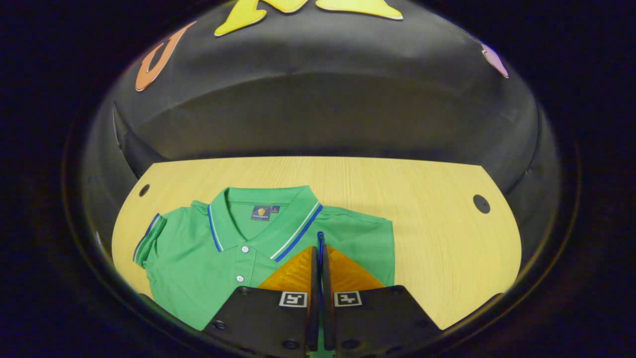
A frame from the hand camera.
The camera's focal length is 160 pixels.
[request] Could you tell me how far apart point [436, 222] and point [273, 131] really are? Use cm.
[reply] 35.1 centimetres
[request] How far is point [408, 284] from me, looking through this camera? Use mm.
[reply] 133 millimetres
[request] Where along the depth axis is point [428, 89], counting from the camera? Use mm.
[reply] 195 millimetres
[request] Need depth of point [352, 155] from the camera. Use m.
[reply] 0.342 metres
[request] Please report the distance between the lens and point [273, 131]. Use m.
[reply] 0.300 metres
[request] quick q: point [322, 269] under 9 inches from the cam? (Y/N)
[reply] Y
